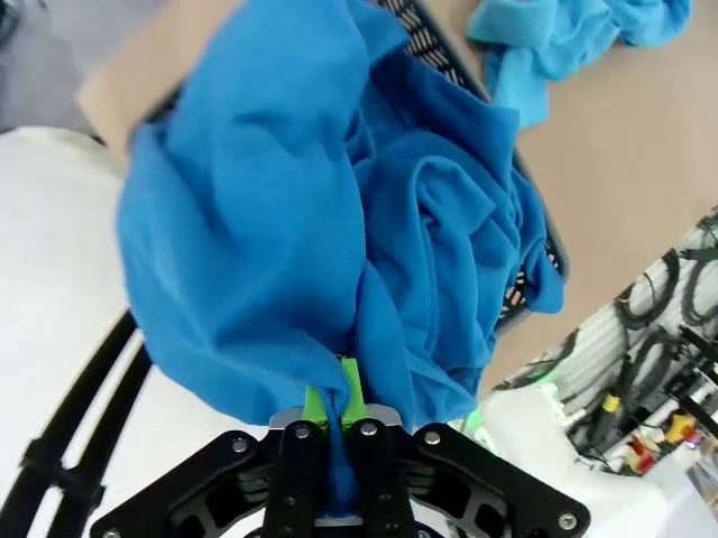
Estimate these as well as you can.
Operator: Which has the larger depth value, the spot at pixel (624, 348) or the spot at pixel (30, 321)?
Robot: spot at pixel (624, 348)
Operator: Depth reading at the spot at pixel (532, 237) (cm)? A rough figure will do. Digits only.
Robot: 27
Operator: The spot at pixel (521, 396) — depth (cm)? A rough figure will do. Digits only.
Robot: 68
